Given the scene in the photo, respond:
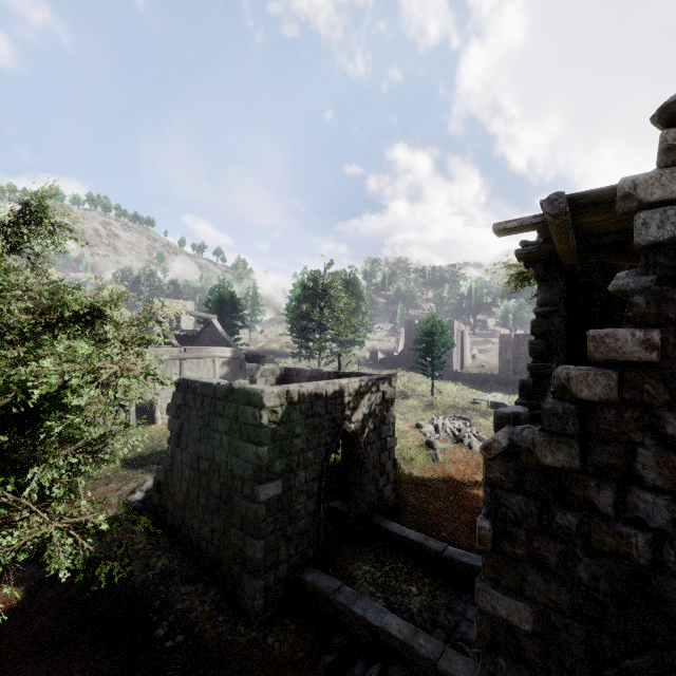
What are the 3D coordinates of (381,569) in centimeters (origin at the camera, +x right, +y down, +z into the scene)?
(120, 634, 924)

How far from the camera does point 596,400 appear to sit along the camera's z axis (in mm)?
3750

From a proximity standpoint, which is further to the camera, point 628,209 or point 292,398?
point 292,398

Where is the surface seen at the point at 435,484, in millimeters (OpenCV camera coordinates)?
(4110, 6154, 14219)

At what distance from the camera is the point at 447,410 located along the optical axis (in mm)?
25531

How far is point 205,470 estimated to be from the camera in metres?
8.99

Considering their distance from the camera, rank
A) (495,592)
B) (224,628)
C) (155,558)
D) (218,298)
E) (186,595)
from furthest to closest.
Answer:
1. (218,298)
2. (155,558)
3. (186,595)
4. (224,628)
5. (495,592)

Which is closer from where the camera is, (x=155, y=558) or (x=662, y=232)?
(x=662, y=232)

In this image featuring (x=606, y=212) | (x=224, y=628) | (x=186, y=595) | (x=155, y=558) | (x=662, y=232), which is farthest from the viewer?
(x=155, y=558)

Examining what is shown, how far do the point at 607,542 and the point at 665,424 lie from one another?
144 centimetres

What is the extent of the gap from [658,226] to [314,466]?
8079mm

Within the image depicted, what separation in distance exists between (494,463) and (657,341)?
7.34ft

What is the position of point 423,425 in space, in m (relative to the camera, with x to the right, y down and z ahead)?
(5.25, 5.38, 20.88)

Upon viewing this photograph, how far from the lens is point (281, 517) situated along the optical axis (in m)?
8.03

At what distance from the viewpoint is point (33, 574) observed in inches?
340

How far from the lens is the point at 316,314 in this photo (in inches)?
969

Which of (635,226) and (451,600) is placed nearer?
(635,226)

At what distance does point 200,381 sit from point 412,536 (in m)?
7.57

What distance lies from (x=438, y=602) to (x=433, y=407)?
19.0m

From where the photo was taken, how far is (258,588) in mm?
7445

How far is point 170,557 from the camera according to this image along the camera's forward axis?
30.1 feet

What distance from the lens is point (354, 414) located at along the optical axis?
10250 millimetres

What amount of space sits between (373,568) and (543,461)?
7.37 metres
